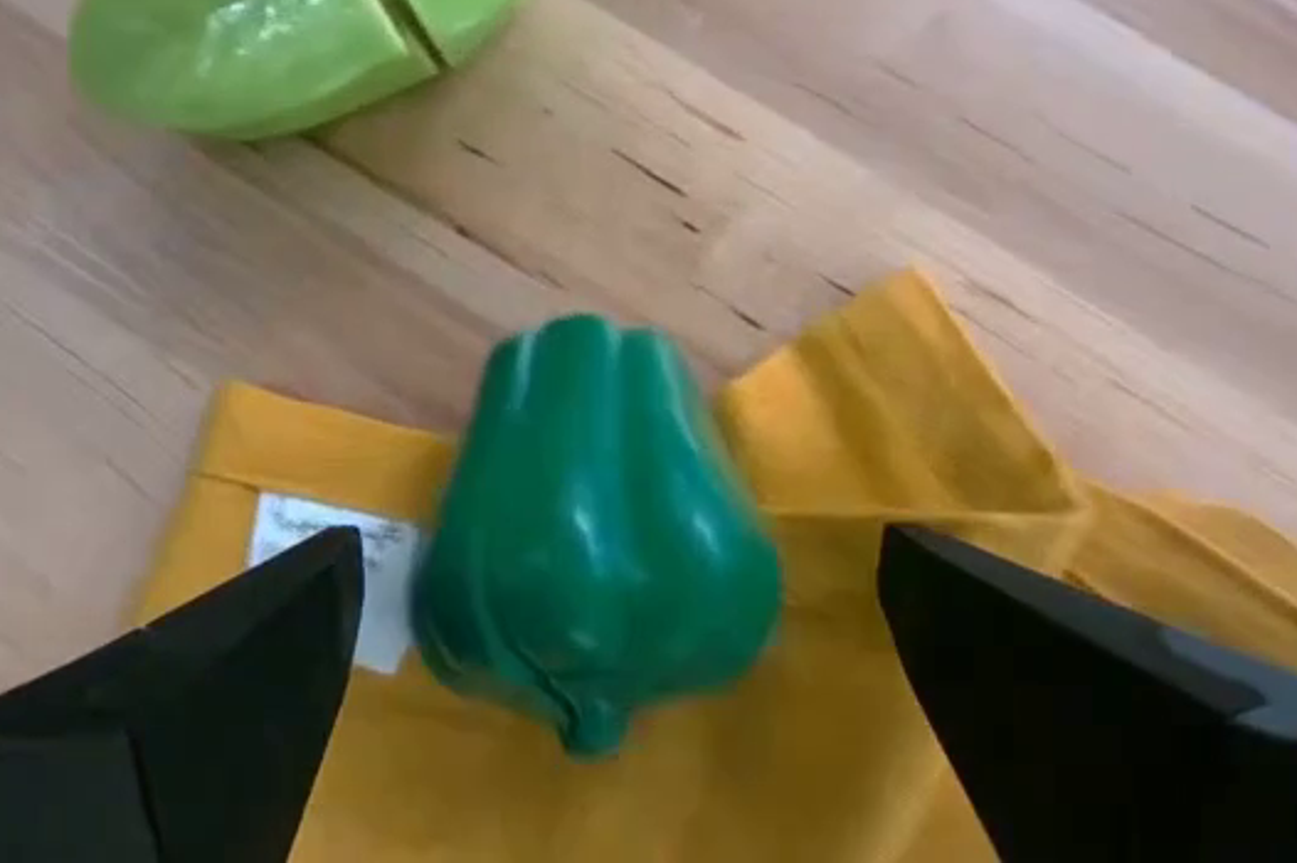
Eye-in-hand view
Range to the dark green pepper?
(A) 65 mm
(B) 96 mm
B
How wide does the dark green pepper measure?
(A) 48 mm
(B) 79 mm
A
